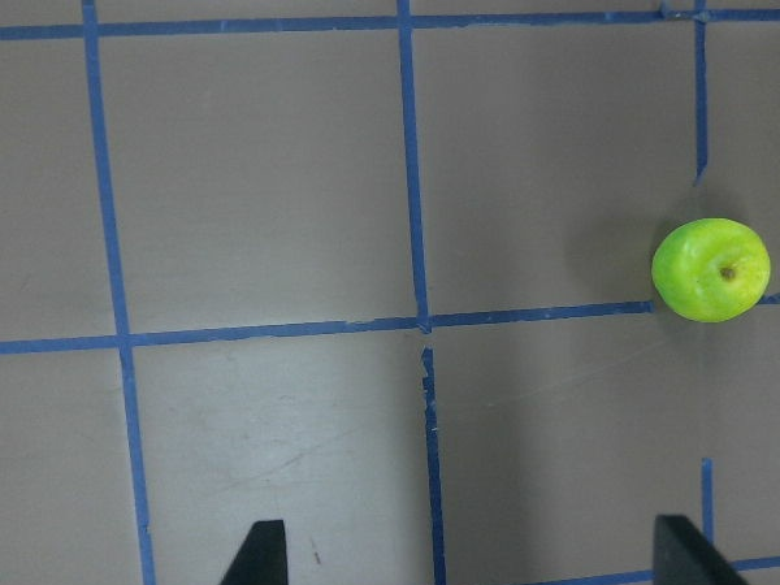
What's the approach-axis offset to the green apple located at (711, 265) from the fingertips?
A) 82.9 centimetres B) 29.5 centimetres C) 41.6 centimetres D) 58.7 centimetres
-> B
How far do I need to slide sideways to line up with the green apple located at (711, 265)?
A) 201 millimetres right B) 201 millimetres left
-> A
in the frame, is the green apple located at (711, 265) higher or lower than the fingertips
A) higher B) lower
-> A
